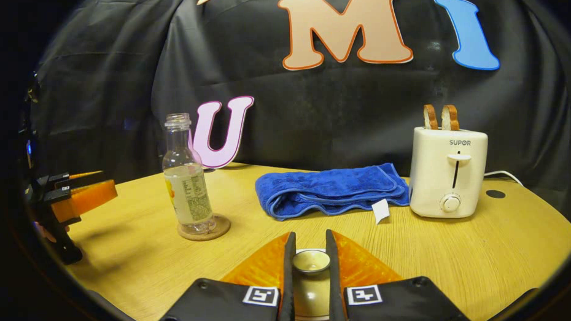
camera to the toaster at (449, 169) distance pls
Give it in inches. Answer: 10.2
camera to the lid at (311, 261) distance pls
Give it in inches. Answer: 4.7
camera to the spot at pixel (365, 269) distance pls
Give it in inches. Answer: 3.5
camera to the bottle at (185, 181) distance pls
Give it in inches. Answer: 11.5
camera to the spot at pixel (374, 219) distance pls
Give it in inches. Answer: 13.7
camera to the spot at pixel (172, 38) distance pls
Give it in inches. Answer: 32.6
